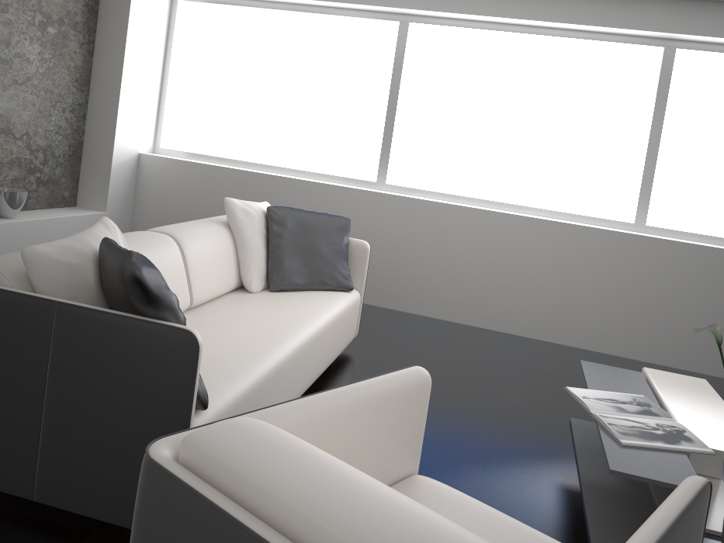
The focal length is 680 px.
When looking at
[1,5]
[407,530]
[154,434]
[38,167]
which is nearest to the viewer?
[407,530]

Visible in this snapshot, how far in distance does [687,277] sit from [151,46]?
14.7 feet

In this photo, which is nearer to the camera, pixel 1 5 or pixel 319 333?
pixel 319 333

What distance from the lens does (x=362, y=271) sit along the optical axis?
13.3 ft

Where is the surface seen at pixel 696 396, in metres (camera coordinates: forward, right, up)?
(3.17, 1.51, -0.56)

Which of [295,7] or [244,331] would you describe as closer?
[244,331]

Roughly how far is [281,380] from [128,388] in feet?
2.78

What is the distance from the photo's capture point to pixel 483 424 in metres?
3.33

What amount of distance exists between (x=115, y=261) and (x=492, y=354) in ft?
9.55

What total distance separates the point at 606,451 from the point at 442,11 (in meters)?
3.51

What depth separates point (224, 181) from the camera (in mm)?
5513

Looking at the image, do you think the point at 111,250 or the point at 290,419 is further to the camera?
the point at 111,250

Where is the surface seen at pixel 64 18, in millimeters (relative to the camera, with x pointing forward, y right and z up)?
(4880, -2198, 1864)

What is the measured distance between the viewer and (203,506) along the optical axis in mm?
1121

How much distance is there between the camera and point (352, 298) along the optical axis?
3.88 meters

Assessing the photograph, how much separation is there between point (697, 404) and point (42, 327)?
2.64 metres

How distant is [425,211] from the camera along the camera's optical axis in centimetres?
511

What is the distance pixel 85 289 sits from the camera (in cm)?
226

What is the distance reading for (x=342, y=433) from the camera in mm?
1639

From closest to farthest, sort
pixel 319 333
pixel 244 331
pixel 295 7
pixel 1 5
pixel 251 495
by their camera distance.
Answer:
pixel 251 495 < pixel 244 331 < pixel 319 333 < pixel 1 5 < pixel 295 7

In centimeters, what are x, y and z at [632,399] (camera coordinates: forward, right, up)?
(296, 114, -53)

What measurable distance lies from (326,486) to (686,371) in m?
4.30

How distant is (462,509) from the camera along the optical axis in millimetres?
1764
